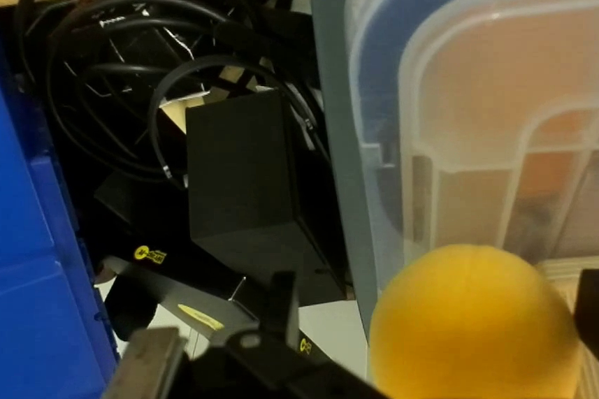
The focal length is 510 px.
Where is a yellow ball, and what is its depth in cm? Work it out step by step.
Location: (474, 326)
Endpoints: (370, 328), (574, 320)
Size in the image = √((574 - 370)² + (328 - 320)²) = 204 px
Real size ≈ 6.2 cm
Distance = focal length · real size / size in the image = 510 · 6.2 / 204 = 15.5 cm
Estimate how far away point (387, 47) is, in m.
0.13
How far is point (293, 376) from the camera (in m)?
0.10
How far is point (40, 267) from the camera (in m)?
0.27
